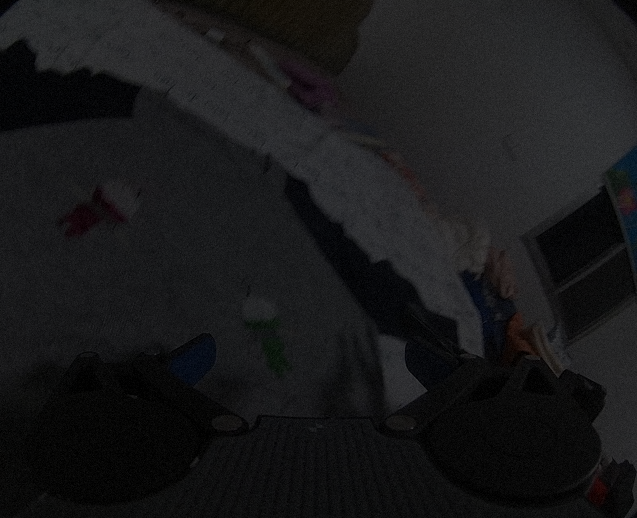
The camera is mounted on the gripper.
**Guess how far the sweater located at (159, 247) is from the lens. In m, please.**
0.18

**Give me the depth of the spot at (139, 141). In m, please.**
0.21

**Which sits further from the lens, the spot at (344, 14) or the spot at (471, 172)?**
spot at (471, 172)

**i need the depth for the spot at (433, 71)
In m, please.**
1.56

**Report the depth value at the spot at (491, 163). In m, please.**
1.64

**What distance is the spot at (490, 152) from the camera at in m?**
1.62

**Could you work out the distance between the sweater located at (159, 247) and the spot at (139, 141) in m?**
0.11

